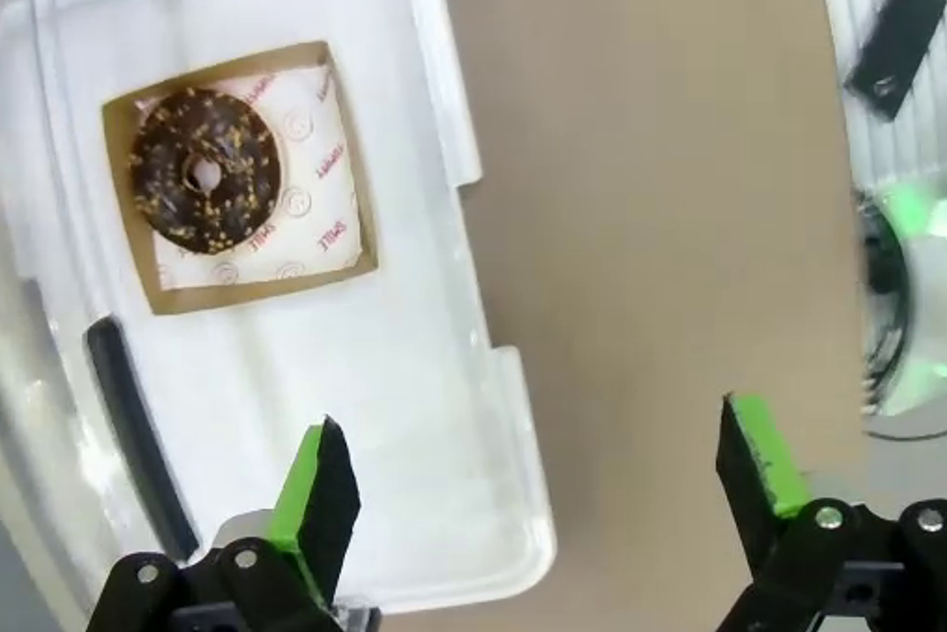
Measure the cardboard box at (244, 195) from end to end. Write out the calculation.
Real span ≈ 13.4 cm
Endpoints: (212, 67), (269, 295)
Apparent span = √((269 − 212)² + (295 − 67)²) = 235 px
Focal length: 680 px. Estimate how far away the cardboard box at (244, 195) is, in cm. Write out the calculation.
Distance = focal length × real span / apparent span = 680 × 13.4 / 235 = 38.8 cm
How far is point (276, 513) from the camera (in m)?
0.115
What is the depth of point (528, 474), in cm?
40.0
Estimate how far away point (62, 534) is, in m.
0.384
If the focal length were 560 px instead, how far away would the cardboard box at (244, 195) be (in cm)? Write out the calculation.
Distance = focal length × real span / apparent span = 560 × 13.4 / 235 = 31.9 cm
